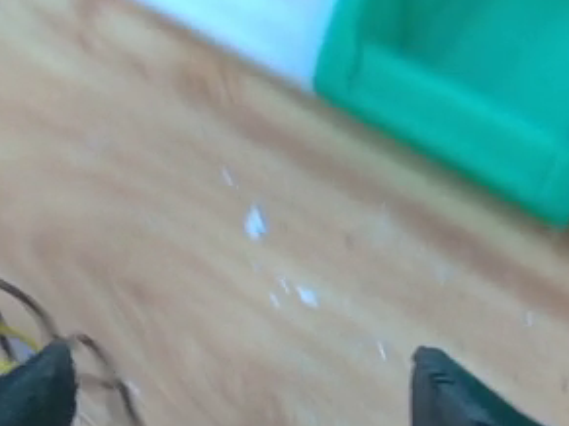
A straight line from the surface at x=239, y=286 to the surface at x=16, y=231 would be 10.9 cm long.
From where the picture was taken, the surface at x=333, y=352 is about 33.0 cm away.
From the lens, the surface at x=382, y=90 is about 34.4 cm away.
Measured in 3D, the distance from the surface at x=542, y=42 to the surface at x=382, y=221 is 11.8 cm.
In this image, the depth of the surface at x=239, y=286 is roughly 35.0 cm.
The camera is separated from the surface at x=382, y=221 by 35.7 cm.
The camera's distance to the surface at x=2, y=124 comes out to 41.1 cm.
The surface at x=16, y=231 lies at roughly 37.9 cm from the camera.
